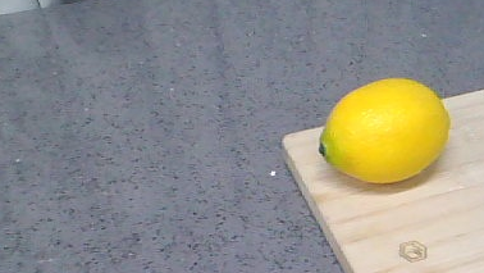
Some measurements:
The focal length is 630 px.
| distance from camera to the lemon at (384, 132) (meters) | 0.385 |
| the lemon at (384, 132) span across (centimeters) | 7.2 |
